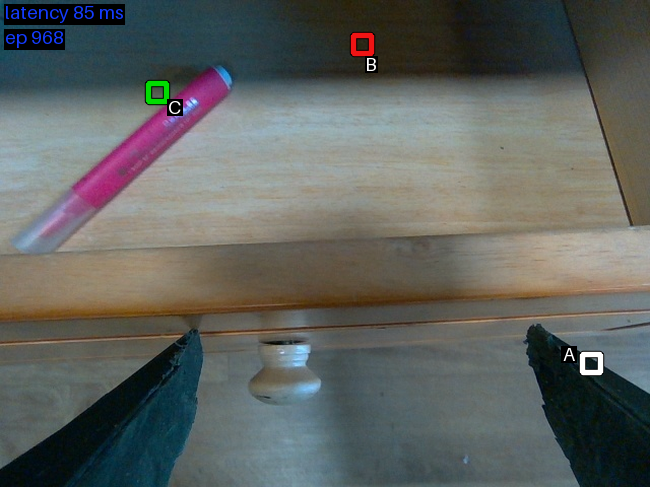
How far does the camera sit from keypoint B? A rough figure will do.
Depth: 23 cm.
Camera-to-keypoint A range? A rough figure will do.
Depth: 8 cm.
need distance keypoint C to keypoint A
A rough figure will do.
I get 23 cm.
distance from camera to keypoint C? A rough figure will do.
About 22 cm.
